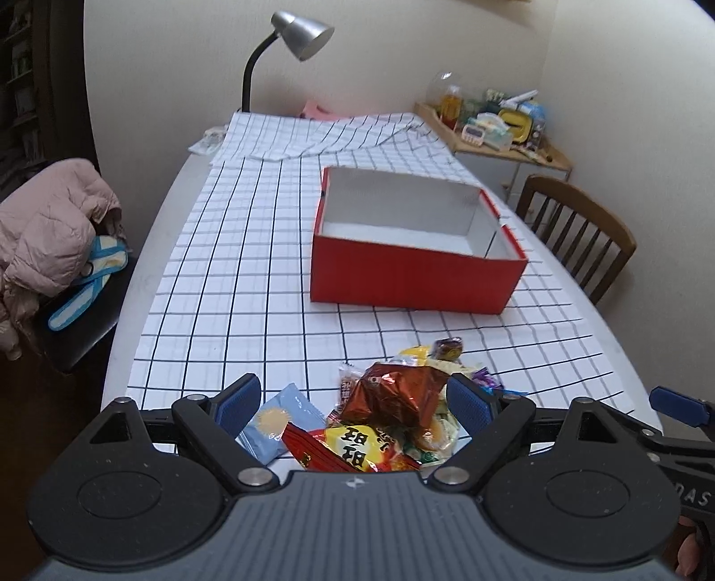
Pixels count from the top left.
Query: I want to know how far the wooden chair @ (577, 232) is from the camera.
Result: Maybe 1.002 m.
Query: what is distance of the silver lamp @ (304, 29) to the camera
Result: I'd say 0.680 m.
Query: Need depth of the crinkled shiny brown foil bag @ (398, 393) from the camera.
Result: 0.284 m, roughly.
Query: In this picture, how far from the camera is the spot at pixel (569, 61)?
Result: Depth: 0.931 m.
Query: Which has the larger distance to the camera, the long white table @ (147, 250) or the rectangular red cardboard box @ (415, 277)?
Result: The farther one is the long white table.
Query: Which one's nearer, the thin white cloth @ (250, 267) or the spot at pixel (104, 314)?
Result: Should be the thin white cloth @ (250, 267).
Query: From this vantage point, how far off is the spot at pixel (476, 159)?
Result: 1.015 m from the camera.
